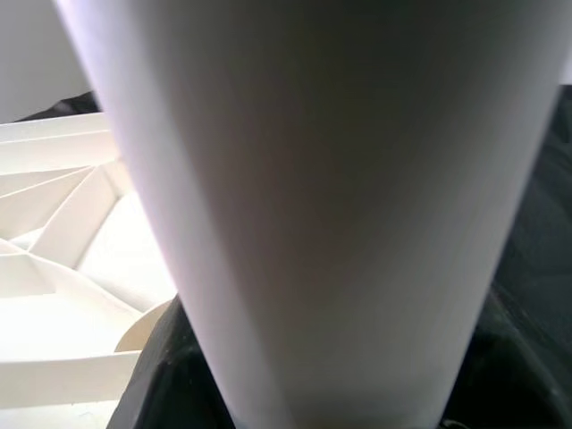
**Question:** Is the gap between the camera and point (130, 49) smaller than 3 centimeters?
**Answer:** Nope

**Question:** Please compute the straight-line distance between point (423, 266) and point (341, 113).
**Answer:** 2.7 centimeters

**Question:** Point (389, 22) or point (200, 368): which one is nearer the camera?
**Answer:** Point (389, 22)

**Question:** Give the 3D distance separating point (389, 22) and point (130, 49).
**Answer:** 3.1 centimeters

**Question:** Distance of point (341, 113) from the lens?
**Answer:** 4.4 centimeters

